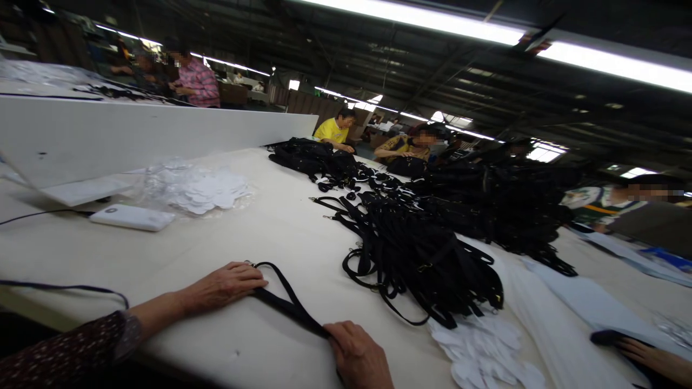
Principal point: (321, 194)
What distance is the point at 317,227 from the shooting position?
0.625 m

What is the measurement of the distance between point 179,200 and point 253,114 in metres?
0.623

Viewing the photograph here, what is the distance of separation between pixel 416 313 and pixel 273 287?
0.369m

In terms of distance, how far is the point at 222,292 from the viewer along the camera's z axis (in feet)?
1.074

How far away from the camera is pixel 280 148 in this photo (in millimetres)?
1057

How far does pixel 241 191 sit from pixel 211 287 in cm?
43.8

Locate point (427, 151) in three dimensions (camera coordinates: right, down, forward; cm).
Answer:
(98.5, -52.8, 160.8)

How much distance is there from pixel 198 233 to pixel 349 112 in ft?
6.090

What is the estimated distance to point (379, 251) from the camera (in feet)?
1.780

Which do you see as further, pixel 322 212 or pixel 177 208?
pixel 322 212

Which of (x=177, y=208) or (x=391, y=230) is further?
(x=391, y=230)

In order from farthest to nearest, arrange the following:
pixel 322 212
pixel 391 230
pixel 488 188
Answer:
pixel 488 188, pixel 322 212, pixel 391 230

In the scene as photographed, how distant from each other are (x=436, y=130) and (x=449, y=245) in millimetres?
1338

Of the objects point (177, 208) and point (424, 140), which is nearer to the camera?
point (177, 208)

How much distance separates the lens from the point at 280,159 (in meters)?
1.034

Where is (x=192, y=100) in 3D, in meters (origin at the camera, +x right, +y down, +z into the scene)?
(-1.429, -1.379, 1.920)

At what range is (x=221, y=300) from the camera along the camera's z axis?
326mm

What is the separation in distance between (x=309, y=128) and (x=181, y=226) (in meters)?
1.436

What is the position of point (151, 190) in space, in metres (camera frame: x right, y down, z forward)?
(-0.472, -0.014, 0.482)

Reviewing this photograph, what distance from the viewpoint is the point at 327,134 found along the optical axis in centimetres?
179.1

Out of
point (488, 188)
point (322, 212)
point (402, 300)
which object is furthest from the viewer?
point (488, 188)

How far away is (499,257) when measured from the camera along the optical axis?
0.750 metres

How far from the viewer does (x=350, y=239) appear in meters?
0.616
